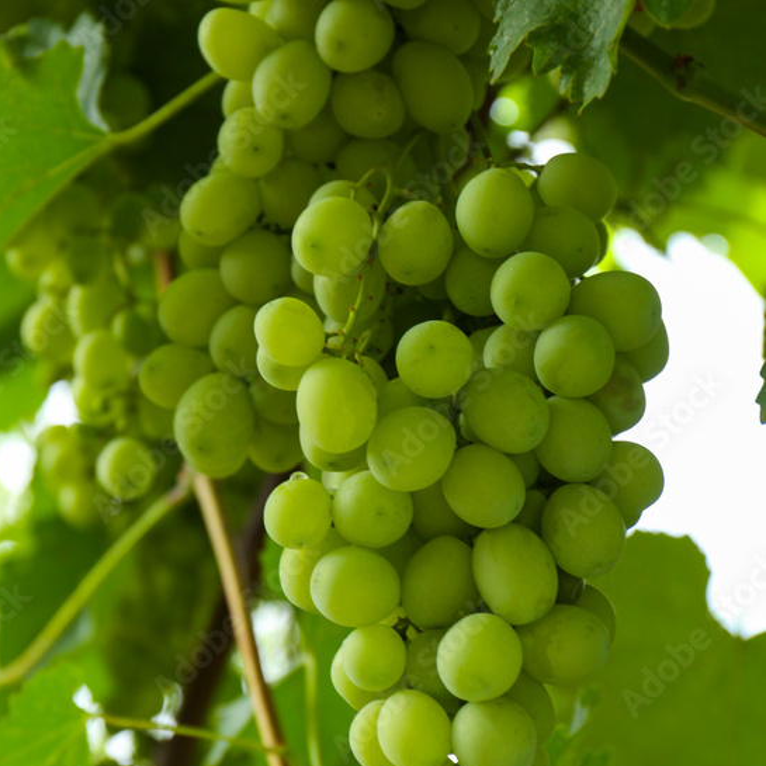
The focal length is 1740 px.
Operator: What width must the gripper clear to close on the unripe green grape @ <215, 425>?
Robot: 1.4 cm.
